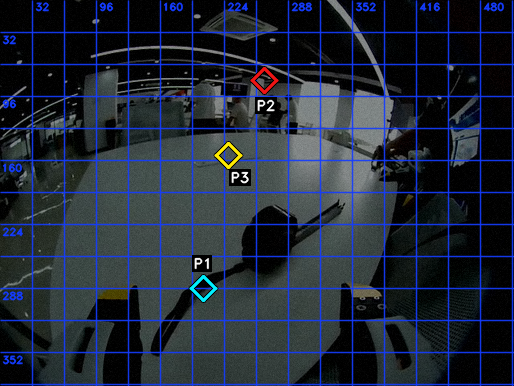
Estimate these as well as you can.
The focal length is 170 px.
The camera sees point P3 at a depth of 71.1 centimetres.
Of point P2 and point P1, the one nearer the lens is point P1.
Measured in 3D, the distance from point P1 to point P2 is 757.6 centimetres.
